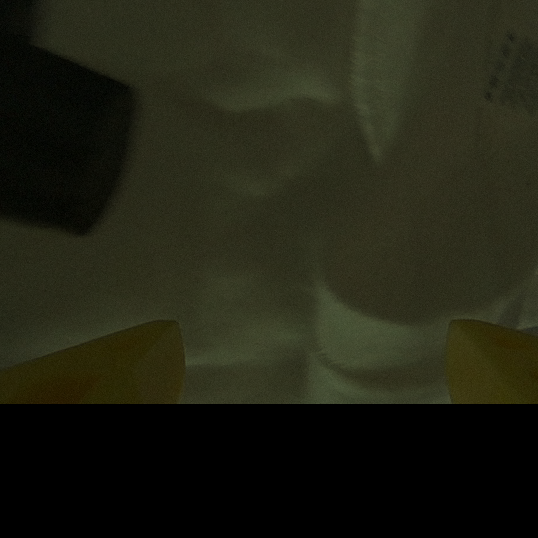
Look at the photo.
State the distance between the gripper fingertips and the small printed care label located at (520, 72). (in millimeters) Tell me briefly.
Roughly 132mm.
